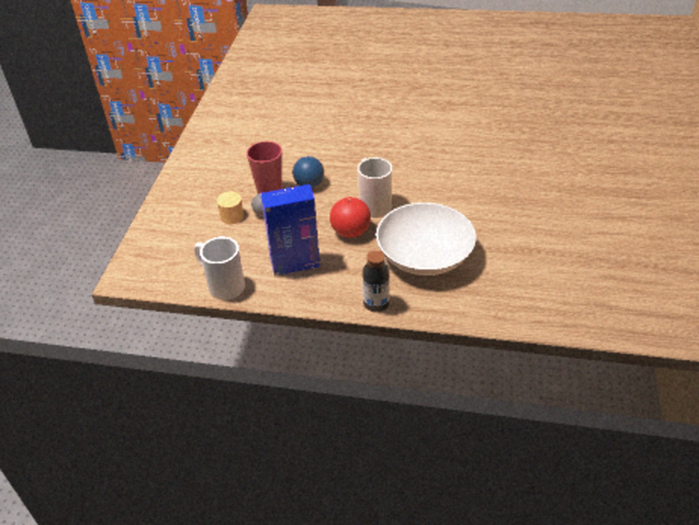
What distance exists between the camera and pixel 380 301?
49.88 inches

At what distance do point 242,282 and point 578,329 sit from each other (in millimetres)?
582

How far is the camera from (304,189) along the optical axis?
1.267m

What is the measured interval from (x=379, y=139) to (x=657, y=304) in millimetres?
681

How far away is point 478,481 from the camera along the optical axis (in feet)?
2.970

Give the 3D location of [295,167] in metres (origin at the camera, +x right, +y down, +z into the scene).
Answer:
(-0.110, -0.195, 1.498)

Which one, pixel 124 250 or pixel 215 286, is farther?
pixel 124 250

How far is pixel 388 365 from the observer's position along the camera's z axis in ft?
6.993

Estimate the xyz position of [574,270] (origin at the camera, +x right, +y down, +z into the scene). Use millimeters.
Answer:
(402, 13, 1343)

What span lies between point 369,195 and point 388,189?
3.7 cm

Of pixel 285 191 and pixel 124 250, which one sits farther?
pixel 124 250

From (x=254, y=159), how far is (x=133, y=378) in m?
0.701

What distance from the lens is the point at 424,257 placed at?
1.371 metres

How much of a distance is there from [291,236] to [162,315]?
3.692 ft

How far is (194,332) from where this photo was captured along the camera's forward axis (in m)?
2.239

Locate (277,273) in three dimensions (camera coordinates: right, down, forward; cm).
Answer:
(-13.3, 1.9, 135.0)

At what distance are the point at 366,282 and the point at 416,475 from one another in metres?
0.398

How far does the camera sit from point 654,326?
124.7cm

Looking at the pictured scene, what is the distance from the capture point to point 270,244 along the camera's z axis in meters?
1.297

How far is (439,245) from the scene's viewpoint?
1393mm
